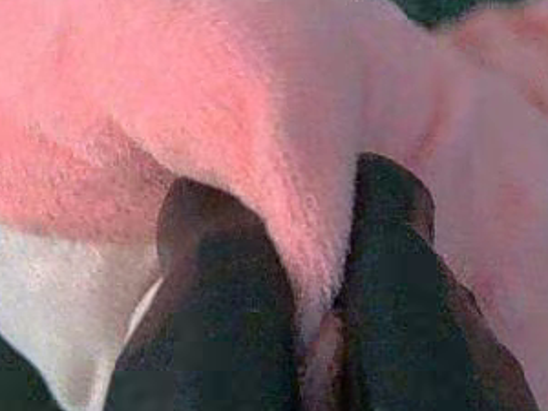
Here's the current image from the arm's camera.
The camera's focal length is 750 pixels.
> Work out whether the spot at pixel (273, 108) or the spot at pixel (121, 196) is the more distant one.
spot at pixel (121, 196)
> Distance of the spot at pixel (72, 331) relative to the spot at pixel (274, 238), in centimeters? A rough figure will do. Just the number.
6
> From this vantage point, how far off is the spot at pixel (61, 278), in centimeters? A rough figure will do. Just the number.
11
> camera to the spot at pixel (130, 158) distance pls
Measure in centimeters. A rough figure will do. Just the number.
9
> i need the depth for the spot at pixel (371, 6)
Measure in centimeters. A rough figure will do. Just the number.
12
> How far away from the viewer does the spot at pixel (274, 238) sit, in centimeters? A rough figure will do. Just the number.
7
> Work out how far the spot at pixel (61, 278) is from the spot at pixel (371, 6). Measure in centimeters. A rough figure will do. Just the number.
7
